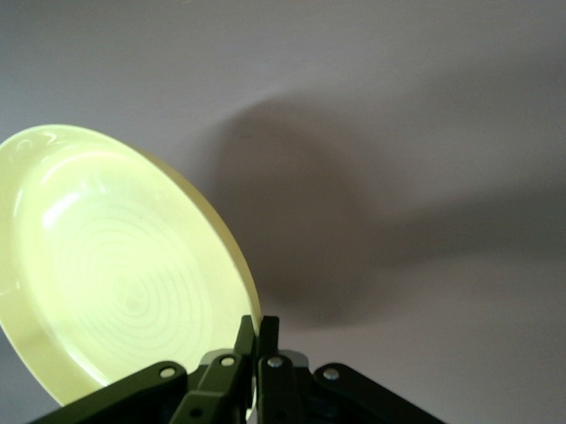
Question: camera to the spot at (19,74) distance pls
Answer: 0.314 metres

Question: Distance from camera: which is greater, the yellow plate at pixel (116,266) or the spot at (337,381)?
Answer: the yellow plate at pixel (116,266)

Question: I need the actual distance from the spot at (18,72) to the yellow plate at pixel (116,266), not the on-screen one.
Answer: 0.251 metres

